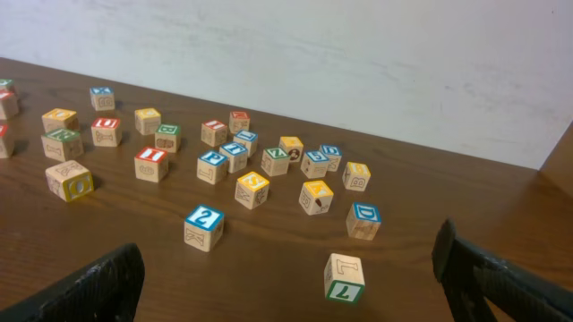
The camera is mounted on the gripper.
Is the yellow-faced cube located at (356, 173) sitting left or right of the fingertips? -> right
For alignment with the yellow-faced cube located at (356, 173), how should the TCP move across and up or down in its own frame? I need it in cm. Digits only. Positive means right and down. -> [10.4, 12.2]
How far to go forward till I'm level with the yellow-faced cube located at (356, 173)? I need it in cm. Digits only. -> 30.5
